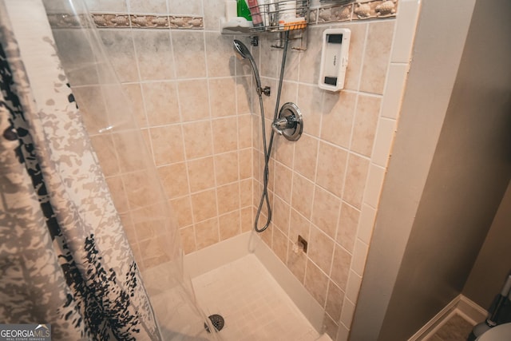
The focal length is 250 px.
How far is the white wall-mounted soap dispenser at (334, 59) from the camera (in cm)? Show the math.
Edges: (337, 28), (331, 91)
True size ≈ 21.5 cm
Apparent size = √((337 - 331)² + (91 - 28)²) = 63 px
Depth = focal length × true size / apparent size = 250 × 21.5 / 63 = 85.3 cm
